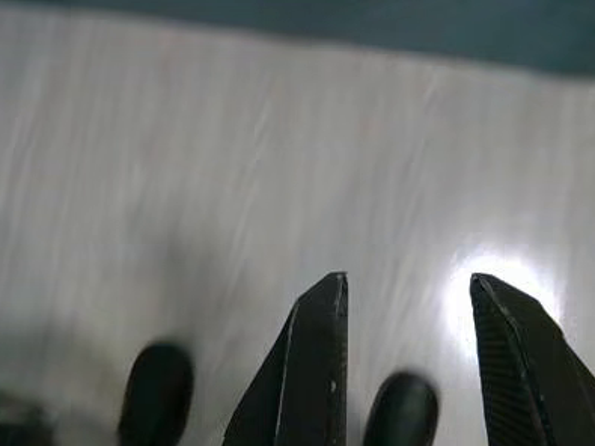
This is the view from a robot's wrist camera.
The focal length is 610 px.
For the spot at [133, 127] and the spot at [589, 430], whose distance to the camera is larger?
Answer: The spot at [133, 127].
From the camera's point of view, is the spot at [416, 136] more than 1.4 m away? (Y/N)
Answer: N.
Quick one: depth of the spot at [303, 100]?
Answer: 0.691 m.
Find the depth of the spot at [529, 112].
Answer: 0.653 m.
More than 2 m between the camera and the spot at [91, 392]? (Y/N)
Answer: N.
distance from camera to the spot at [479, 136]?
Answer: 0.659 m.
